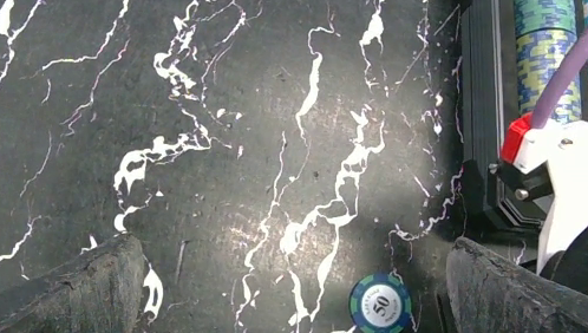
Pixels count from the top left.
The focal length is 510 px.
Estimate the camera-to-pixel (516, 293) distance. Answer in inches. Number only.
3.9
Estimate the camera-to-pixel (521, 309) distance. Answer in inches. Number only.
3.8
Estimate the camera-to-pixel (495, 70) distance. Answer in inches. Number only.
12.5
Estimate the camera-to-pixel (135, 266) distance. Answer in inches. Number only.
5.5
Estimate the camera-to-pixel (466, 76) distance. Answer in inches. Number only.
13.9
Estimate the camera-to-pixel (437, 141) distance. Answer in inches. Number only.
14.0
